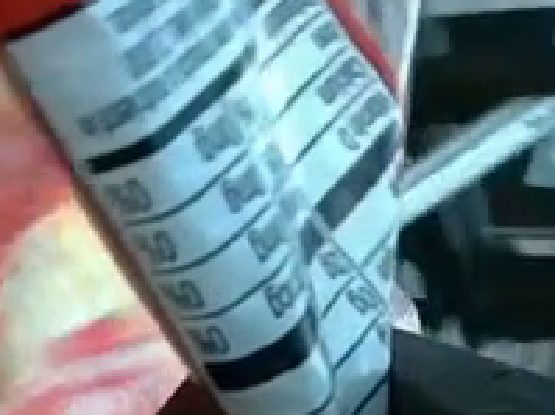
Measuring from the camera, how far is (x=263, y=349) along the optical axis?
0.220ft

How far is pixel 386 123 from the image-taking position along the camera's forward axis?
0.082m

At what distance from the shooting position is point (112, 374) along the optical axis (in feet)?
0.971

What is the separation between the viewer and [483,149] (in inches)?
22.53

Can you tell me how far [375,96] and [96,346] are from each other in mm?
227

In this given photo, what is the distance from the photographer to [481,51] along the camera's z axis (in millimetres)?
576

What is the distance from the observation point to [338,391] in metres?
0.071

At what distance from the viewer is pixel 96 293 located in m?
0.293

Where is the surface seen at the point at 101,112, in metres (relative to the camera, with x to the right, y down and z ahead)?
(-0.012, -0.006, 0.060)

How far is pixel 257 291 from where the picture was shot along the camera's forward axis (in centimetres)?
6.6

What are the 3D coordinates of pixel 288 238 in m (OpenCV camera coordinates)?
(0.001, 0.002, 0.067)

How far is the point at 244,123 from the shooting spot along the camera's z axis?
6.5 cm

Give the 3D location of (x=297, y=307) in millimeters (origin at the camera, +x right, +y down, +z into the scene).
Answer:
(1, 8, 68)
